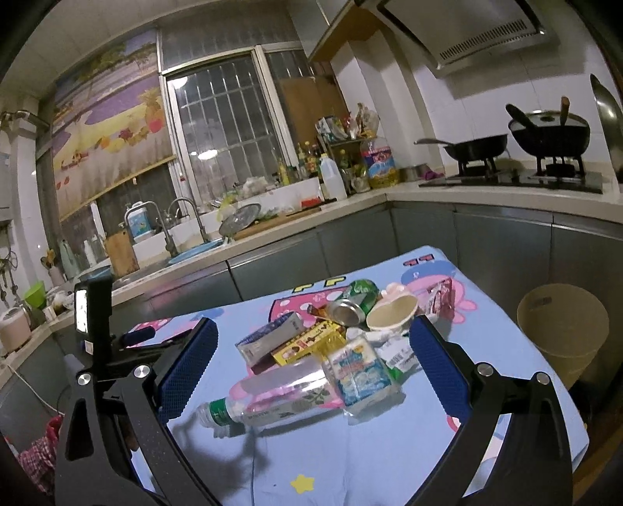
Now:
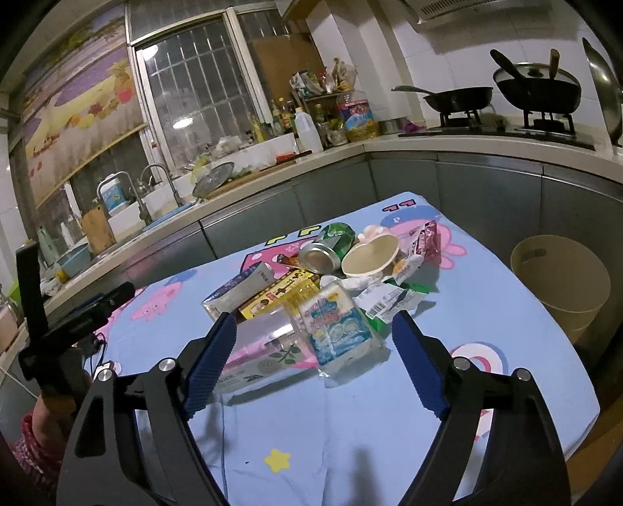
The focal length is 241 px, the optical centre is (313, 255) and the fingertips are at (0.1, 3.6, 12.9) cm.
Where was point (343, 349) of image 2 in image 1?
[366, 394]
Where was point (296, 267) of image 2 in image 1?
[324, 319]
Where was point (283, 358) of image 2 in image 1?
[314, 399]
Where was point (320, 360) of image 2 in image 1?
[346, 402]
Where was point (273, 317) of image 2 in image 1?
[304, 363]
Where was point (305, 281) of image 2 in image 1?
[332, 333]
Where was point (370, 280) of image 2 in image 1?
[391, 333]
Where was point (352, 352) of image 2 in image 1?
[373, 395]
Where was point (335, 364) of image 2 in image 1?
[358, 405]
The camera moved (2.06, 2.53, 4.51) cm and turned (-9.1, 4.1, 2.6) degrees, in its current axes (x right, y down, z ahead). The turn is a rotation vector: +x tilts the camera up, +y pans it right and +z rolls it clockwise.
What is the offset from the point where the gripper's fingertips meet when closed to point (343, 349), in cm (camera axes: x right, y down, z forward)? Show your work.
In image 1: (366, 394)
Lens distortion: too large to triangulate
Estimated depth ≈ 22.3 cm
Right of the camera ≈ 3.0 cm
Down from the camera ≈ 9.3 cm
From the fingertips = (right, down, depth) - fingertips = (3.0, 9.3, 22.3) - (0.1, 3.6, 12.9) = (2.9, 5.7, 9.4) cm
Between the fingers? no
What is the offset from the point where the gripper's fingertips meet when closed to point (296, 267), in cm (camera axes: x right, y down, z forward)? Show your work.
In image 1: (324, 319)
Lens distortion: small
Corrected for the turn = (324, 319) rotated by (9.1, -4.1, -2.6) degrees = (309, 279)
Disparity in x = 309 - 296 = 13 px
Pixels from centre = 309 - 313 = -4 px
Depth = (focal length · move right - pixels from centre · move ahead) / disparity = (241 · 2.06 - (-4) · 4.51) / 13 = (496.46 - (-18.04)) / 13 = 514.5 / 13 = 39.6 cm
Right of the camera = (x - centre x) · depth / focal length = (296 - 313) · 39.6 / 241 = -2.8 cm
Down from the camera = (y - centre y) · depth / focal length = (267 - 255) · 39.6 / 241 = 2.0 cm
From the fingertips = (right, down, depth) - fingertips = (-2.8, 2.0, 39.6) - (0.1, 3.6, 12.9) = (-2.9, -1.6, 26.7) cm
Between the fingers? no
